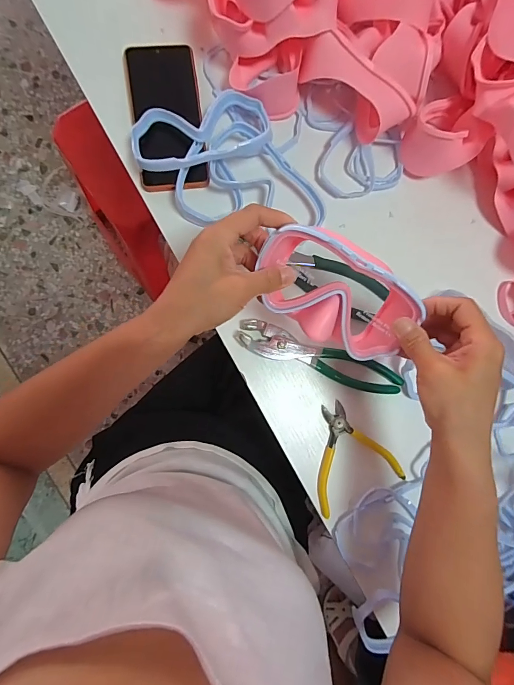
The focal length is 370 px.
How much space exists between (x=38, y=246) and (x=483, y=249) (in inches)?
47.72

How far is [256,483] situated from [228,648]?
0.268 m

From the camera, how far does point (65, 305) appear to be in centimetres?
116.5

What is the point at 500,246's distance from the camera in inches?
18.73

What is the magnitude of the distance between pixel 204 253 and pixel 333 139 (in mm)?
276

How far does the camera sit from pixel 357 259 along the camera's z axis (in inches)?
11.89

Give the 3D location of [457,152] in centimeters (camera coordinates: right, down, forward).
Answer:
(23.4, -22.2, 43.2)

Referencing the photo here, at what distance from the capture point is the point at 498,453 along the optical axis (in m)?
0.464

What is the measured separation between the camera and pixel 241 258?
334 millimetres

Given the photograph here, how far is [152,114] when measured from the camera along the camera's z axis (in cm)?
40.3

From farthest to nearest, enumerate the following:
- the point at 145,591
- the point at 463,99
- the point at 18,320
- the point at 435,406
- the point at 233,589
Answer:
1. the point at 18,320
2. the point at 463,99
3. the point at 435,406
4. the point at 233,589
5. the point at 145,591

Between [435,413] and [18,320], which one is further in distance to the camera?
[18,320]

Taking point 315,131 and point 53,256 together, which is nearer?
point 315,131

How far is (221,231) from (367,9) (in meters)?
0.331

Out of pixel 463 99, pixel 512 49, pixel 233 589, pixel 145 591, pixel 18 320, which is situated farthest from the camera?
pixel 18 320

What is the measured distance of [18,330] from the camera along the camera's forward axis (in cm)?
114.8

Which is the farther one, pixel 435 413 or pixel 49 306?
pixel 49 306

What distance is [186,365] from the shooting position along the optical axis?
0.665 meters

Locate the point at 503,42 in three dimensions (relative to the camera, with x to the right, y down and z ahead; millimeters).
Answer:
(258, -314, 388)

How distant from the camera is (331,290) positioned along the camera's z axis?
0.316 metres

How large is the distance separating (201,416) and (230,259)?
15.14 inches

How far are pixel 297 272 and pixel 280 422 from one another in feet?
0.588

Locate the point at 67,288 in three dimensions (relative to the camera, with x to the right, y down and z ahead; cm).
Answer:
(-59.6, -16.9, 116.4)
